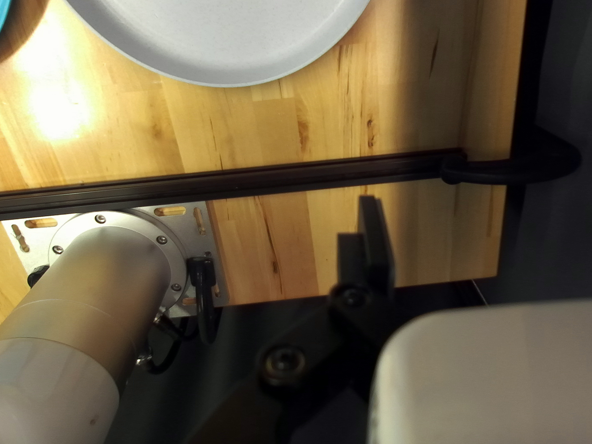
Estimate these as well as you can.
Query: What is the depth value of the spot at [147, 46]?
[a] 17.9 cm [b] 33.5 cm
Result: b
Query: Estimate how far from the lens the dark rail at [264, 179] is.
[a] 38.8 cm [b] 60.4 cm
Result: a
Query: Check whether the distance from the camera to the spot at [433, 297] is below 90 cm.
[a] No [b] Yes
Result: b
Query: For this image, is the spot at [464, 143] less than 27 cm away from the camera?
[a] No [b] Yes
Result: a
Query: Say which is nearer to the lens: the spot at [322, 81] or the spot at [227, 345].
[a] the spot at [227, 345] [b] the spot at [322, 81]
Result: b
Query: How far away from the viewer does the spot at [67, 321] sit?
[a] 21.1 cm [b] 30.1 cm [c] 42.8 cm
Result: b
